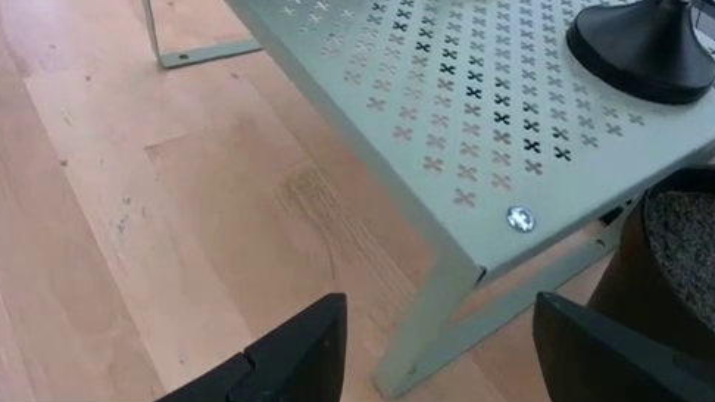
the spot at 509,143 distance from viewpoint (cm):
16.2
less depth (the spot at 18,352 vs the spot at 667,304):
spot at 667,304
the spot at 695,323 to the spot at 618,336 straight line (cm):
14.2
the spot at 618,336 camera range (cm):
7.7
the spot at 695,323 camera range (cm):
18.1
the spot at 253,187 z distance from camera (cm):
31.6
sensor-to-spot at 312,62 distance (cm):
17.6
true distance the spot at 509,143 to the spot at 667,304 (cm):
10.6
